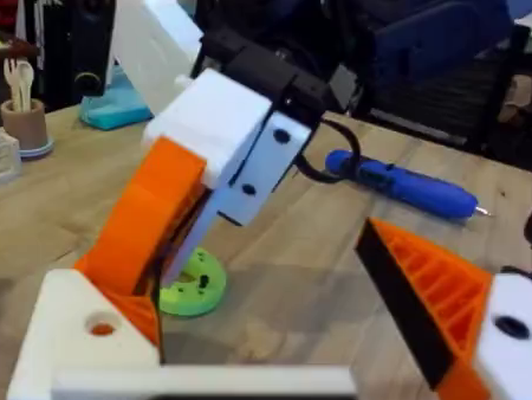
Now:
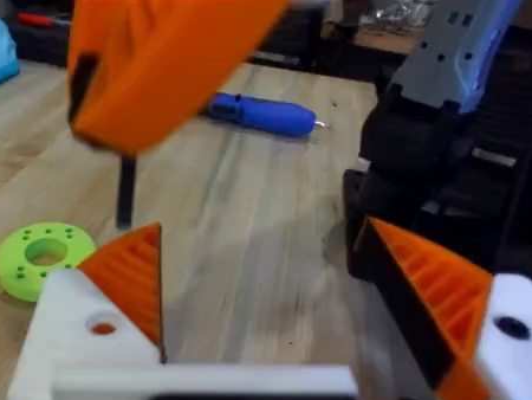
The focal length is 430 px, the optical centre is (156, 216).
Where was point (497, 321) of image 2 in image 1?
on the gripper
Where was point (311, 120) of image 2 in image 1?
[472, 204]
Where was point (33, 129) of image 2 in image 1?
hidden
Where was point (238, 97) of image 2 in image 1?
[390, 166]
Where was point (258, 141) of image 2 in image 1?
[405, 215]
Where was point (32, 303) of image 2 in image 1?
[156, 311]
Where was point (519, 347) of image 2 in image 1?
on the gripper
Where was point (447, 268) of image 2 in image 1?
on the gripper
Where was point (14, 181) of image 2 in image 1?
hidden
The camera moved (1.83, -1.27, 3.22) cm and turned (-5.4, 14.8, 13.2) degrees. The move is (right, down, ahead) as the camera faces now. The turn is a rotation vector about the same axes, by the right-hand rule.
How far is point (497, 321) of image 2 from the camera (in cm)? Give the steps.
Match in image 1: it moves with the camera, so can't triangulate
Depth: about 11.0 cm
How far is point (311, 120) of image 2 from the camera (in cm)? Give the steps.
Match in image 1: (472, 204)
Lens distortion: small
Corrected for the turn = (472, 204) rotated by (5.4, -14.8, -13.2) degrees = (316, 116)
Disparity in x = 316 - 311 = 5 px, too small to triangulate
Depth: about 61.2 cm
